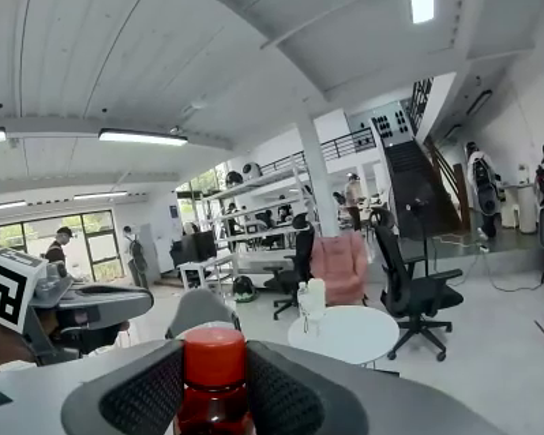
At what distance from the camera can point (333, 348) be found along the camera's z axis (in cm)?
76.1

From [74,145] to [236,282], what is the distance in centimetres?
327.1

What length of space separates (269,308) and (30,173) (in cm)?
457.6

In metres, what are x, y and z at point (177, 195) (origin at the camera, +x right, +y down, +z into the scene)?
(-2.443, -0.627, 5.085)

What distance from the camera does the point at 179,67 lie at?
172.9 cm

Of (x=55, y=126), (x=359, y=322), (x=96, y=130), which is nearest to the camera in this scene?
(x=359, y=322)

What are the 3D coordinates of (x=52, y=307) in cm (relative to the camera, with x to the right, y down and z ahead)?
(-20.6, 8.4, 11.5)

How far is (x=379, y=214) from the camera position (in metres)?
1.677

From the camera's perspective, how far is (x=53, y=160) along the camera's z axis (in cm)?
208.7

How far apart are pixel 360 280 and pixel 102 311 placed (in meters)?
2.352

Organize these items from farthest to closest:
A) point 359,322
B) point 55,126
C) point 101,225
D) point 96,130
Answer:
point 101,225 > point 96,130 > point 55,126 > point 359,322

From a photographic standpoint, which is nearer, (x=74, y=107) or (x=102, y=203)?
(x=74, y=107)

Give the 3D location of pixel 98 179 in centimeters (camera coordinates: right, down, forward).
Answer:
(-345.9, -90.7, 328.7)

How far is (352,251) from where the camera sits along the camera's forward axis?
257.7cm

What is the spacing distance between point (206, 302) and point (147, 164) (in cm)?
359.9

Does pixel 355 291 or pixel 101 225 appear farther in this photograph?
pixel 101 225

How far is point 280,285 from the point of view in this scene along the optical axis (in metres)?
2.379

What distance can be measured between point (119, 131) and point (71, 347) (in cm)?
251.0

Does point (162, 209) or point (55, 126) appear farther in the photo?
point (162, 209)

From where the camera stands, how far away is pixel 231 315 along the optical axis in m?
1.307

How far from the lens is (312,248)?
103.99 inches

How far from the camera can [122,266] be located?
13.625ft

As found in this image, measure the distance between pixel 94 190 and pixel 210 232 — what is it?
3.068m
